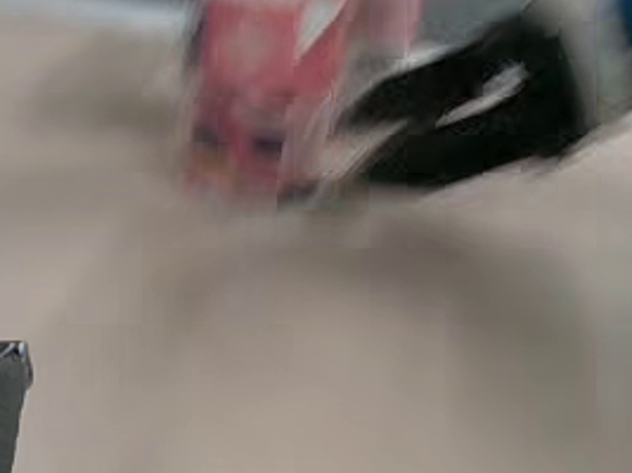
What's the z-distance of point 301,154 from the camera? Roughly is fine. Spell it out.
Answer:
forty-one centimetres
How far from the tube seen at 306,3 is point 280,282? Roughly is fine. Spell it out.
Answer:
twelve centimetres
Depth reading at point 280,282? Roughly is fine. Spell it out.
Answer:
thirty-four centimetres
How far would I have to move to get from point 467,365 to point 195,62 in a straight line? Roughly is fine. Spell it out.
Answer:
eighteen centimetres
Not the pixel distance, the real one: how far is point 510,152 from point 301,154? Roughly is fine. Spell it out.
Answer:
nine centimetres
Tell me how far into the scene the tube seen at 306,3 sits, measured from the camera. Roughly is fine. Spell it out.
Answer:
thirty-nine centimetres
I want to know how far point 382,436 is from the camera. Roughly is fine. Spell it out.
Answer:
twenty-seven centimetres
